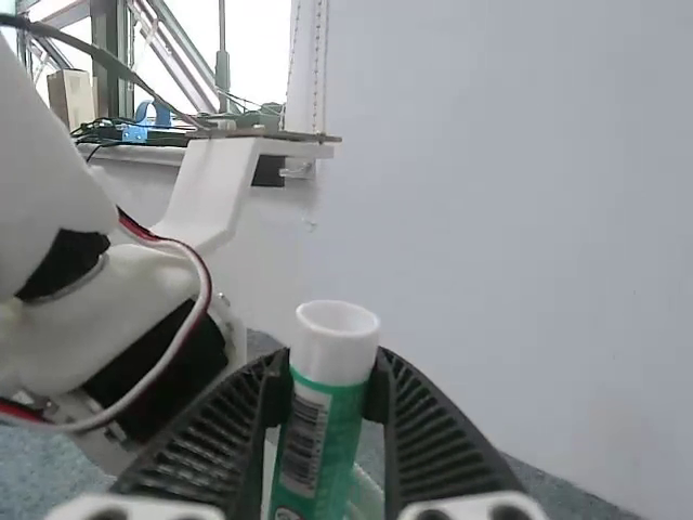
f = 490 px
From where this photo was taken, how far away is the green glue stick located at column 315, row 424 in inches? Format: JSON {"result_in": 4.4}
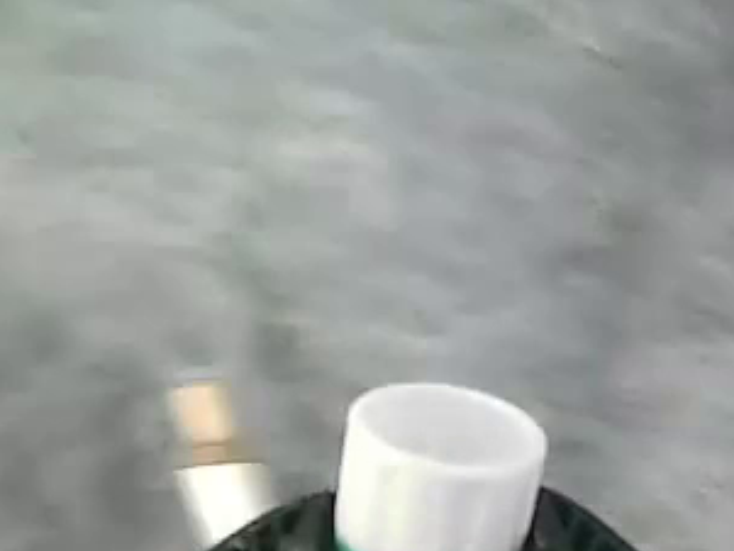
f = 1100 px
From where this photo was taken, how far away is the surface at column 559, row 430 in inches? Format: JSON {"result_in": 7.4}
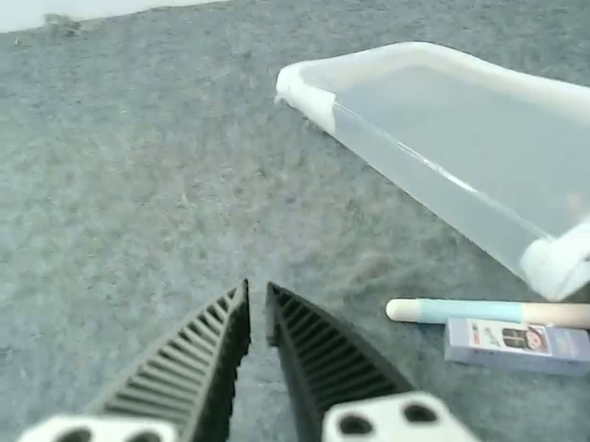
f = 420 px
From where this photo was taken, how far away is the surface at column 583, row 415 in inches? Format: JSON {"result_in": 6.6}
